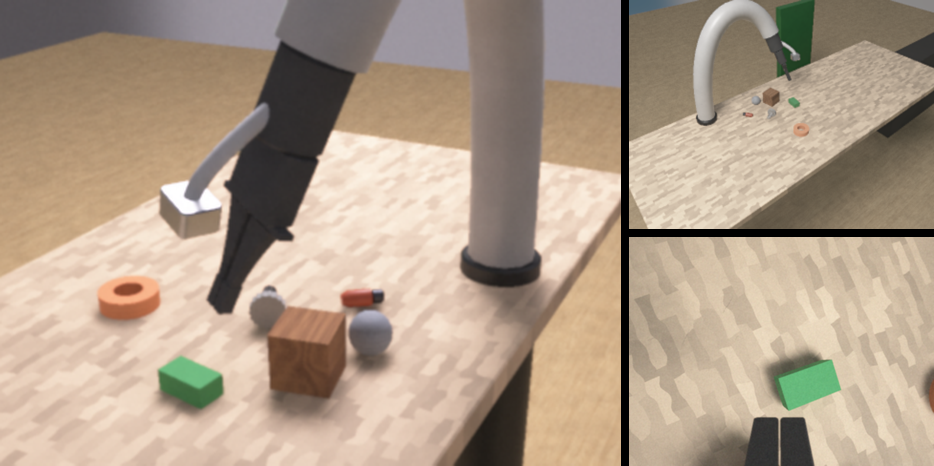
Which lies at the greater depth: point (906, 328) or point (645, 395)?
point (906, 328)
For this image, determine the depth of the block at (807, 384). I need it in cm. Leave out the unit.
18.0
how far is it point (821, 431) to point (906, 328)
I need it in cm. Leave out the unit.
15.1
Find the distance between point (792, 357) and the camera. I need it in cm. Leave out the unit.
20.0
